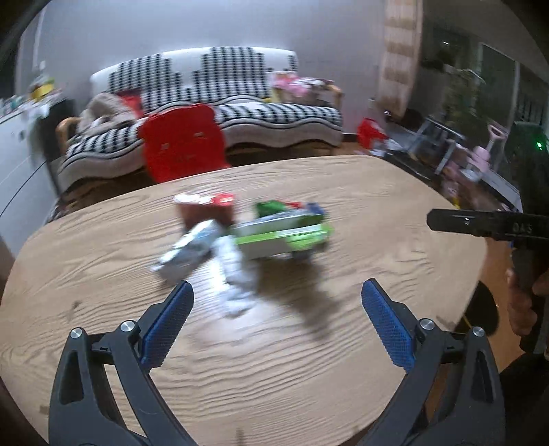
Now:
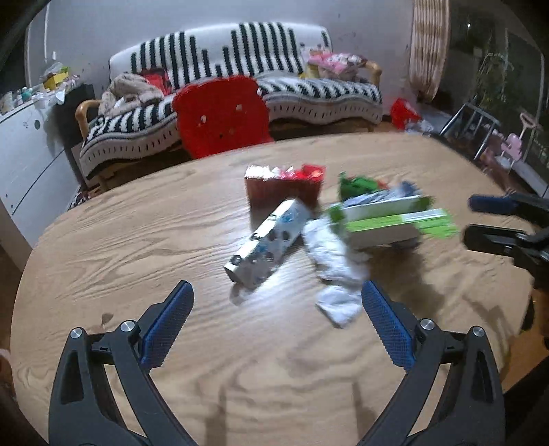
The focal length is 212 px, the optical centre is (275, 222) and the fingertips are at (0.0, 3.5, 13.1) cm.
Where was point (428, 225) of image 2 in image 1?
[296, 239]
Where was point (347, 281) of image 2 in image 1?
[239, 282]
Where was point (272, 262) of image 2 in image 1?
[188, 267]
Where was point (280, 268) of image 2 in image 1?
[196, 272]
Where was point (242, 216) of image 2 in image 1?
[178, 232]
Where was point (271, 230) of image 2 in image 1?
[188, 243]
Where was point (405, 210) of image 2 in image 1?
[285, 227]
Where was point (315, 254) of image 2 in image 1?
[220, 261]
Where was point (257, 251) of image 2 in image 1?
[176, 258]
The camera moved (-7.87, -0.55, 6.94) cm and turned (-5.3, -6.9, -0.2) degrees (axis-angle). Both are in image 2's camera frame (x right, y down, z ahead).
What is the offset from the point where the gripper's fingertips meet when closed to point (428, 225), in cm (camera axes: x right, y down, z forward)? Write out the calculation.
In image 1: (296, 239)
Lens distortion: too large to triangulate
Depth by eye ≈ 14.5 cm
Right of the camera ≈ 12.9 cm
Down from the camera ≈ 0.2 cm
Offset = (right, down, depth) - fingertips = (12.9, 0.2, 14.5) - (0.0, 3.5, 13.1) = (12.9, -3.3, 1.4) cm
Between the fingers? no
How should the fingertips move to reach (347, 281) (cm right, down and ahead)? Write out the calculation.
In image 1: (239, 282)
Lens distortion: too large to triangulate
Depth by eye ≈ 18.1 cm
Right of the camera ≈ 6.6 cm
Down from the camera ≈ 5.4 cm
Offset = (right, down, depth) - fingertips = (6.6, 5.4, 18.1) - (0.0, 3.5, 13.1) = (6.6, 1.9, 5.0) cm
Between the fingers? no
